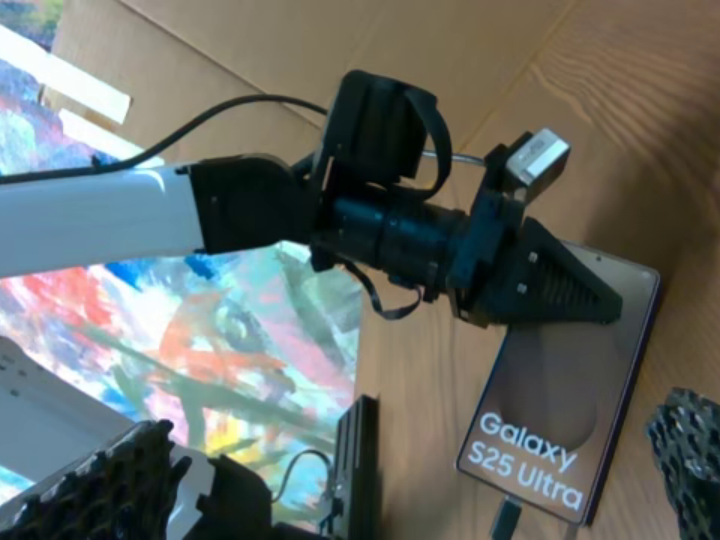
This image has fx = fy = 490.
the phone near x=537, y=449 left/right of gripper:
right
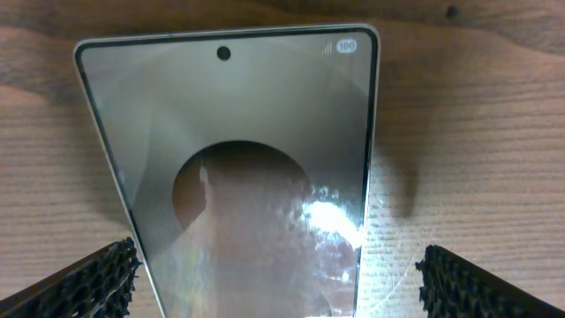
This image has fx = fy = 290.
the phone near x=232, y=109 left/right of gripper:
left
